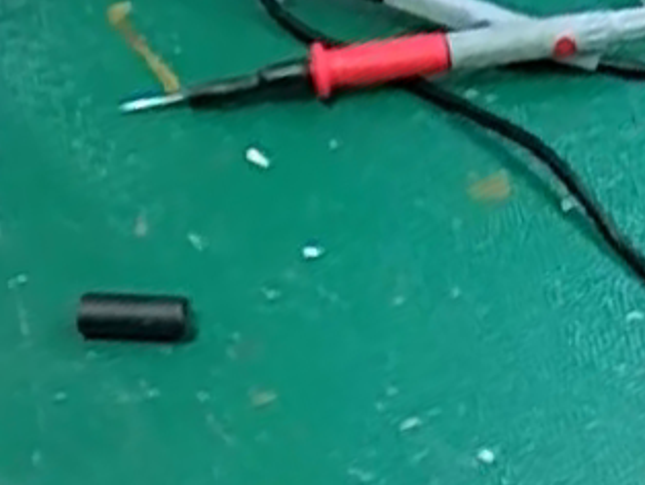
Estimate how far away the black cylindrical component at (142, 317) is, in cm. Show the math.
Edges: (75, 316), (193, 321)
Real size ≈ 2.5 cm
Size in pixels = √((193 − 75)² + (321 − 316)²) = 118 px
Focal length ≈ 1470 px
Distance = focal length × real size / size in pixels = 1470 × 2.5 / 118 = 31.1 cm
